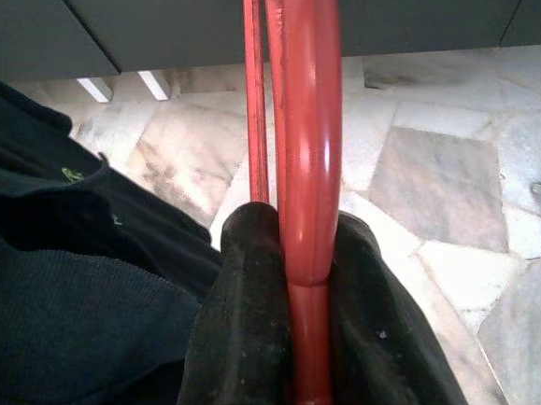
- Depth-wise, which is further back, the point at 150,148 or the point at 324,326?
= point at 150,148
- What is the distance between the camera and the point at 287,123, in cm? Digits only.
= 6.2
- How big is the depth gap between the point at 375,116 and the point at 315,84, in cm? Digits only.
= 85.5
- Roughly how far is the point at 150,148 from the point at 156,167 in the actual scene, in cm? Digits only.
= 6.3
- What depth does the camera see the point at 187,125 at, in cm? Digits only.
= 100.7
